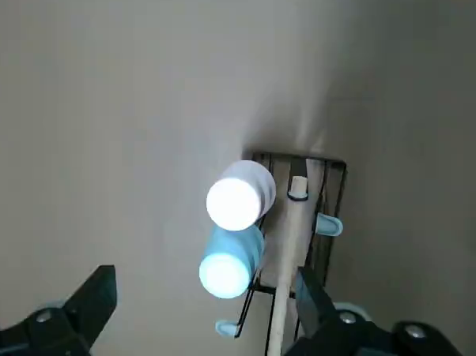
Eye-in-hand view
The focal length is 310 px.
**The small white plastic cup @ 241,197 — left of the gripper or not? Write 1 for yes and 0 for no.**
0

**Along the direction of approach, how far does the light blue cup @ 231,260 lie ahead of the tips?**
163 millimeters.

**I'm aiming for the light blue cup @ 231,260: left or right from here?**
Right.

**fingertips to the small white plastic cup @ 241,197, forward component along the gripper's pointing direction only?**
155 millimeters.

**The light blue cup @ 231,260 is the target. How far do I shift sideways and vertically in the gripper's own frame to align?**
13 millimeters right, 66 millimeters down.

